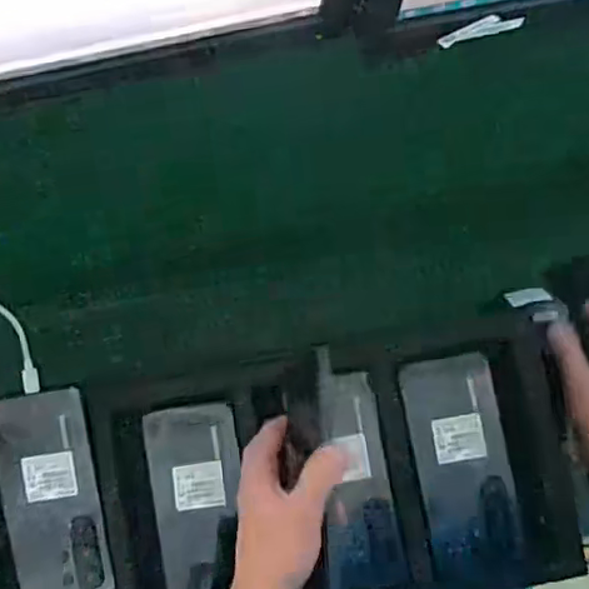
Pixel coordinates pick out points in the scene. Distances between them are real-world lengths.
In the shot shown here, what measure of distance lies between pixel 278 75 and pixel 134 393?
278mm

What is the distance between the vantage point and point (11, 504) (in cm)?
57.1

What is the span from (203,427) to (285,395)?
0.07 meters

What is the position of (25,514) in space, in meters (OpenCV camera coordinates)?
(-0.216, 0.177, 0.570)

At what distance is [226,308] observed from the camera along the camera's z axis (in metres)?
0.59

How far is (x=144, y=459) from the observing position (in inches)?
23.00

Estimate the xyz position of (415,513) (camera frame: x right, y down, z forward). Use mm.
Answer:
(99, 179, 574)

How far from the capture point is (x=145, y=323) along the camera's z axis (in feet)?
1.93

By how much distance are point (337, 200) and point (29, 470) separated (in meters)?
0.33

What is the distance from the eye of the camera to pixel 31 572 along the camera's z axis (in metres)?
0.57

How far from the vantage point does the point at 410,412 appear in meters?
0.59

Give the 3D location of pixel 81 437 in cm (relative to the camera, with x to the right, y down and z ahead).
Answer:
(-17.3, 11.6, 57.8)

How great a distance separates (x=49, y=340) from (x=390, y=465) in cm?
29.6

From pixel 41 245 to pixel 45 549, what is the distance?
24.4 centimetres

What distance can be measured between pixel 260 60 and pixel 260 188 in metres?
0.10

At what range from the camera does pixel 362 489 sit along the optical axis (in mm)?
575

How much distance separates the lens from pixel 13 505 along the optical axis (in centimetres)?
57.1

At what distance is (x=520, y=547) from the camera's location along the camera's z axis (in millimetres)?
562
